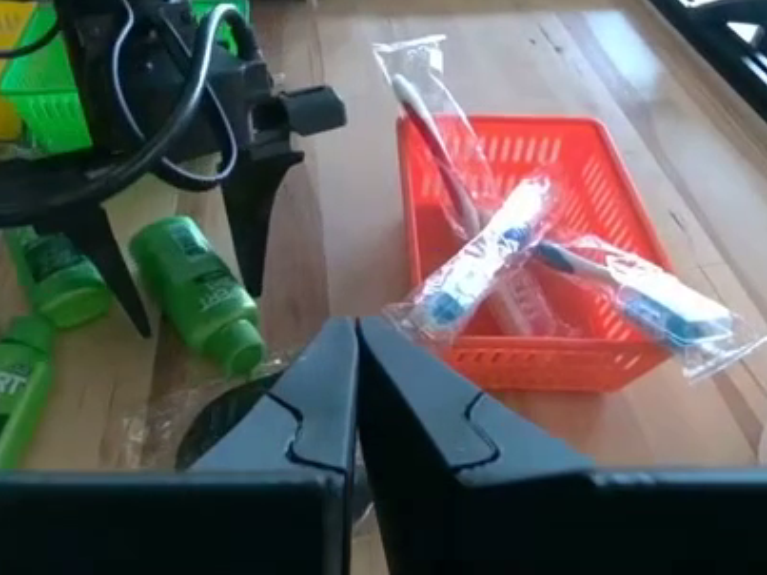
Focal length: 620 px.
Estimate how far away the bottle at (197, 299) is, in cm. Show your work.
Actual size ≈ 3.6 cm
Edge pixels: (169, 321), (232, 274)
Size in the image = √((232 − 169)² + (321 − 274)²) = 79 px
Depth = focal length × actual size / size in the image = 620 × 3.6 / 79 = 28.3 cm
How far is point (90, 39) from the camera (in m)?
0.250
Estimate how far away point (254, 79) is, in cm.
23.6
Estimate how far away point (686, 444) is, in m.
0.264
